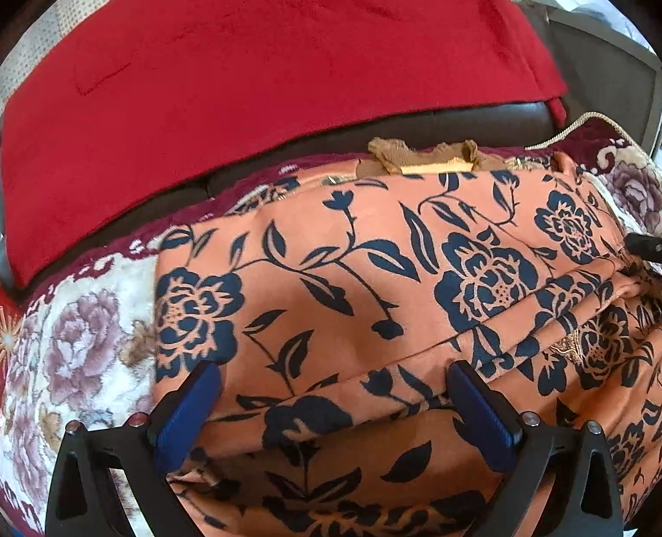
What's the distance to the red cloth at (255, 83) from the camera position?
Roughly 10.7 inches from the viewpoint.

Where in the image can you see a dark sofa?
(464, 120)

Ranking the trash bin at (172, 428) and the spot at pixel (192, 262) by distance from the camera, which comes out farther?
No trash bin in view, so I can't say.

Point to an orange floral garment, then give the depth in inches.
(355, 265), 5.5 inches

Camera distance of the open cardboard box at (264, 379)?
I can't spot any open cardboard box.

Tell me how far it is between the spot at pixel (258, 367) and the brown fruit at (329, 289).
The camera can't see the brown fruit from here.

How far back from the lens is the spot at pixel (440, 405)?
The spot at pixel (440, 405) sits about 4.0 inches away.

